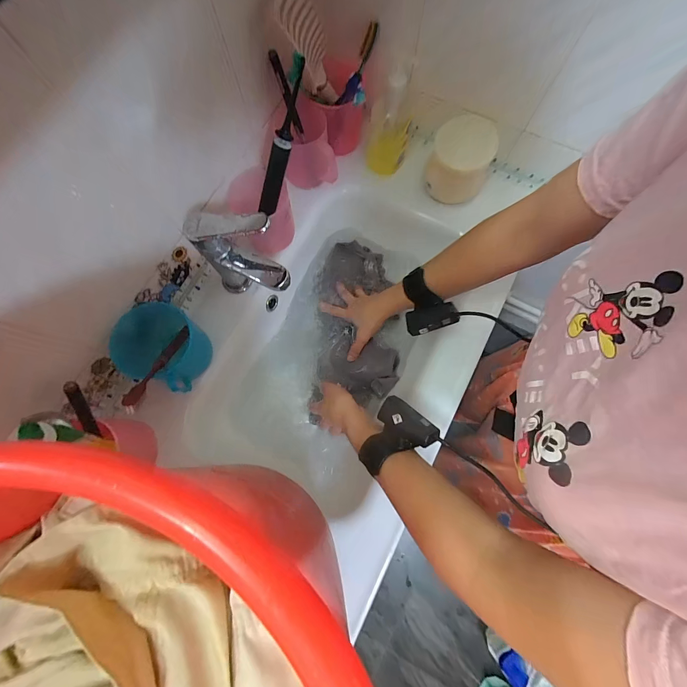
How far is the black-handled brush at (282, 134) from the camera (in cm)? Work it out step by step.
Edge pixels: (303, 56), (264, 215)
Physical span parallel to the image plane: about 20.9 cm
Span in pixels = sqrt((303 - 264)^2 + (215 - 56)^2) = 164 px
Focal length: about 320 px
Distance from the camera = focal length * physical span / span in pixels = 320 * 20.9 / 164 = 40.8 cm
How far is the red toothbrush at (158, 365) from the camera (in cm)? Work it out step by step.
Edge pixels: (188, 331), (124, 407)
Physical span parallel to the image plane: about 13.0 cm
Span in pixels = sqrt((188 - 124)^2 + (407 - 331)^2) = 99 px
Distance from the camera = focal length * physical span / span in pixels = 320 * 13.0 / 99 = 42.0 cm
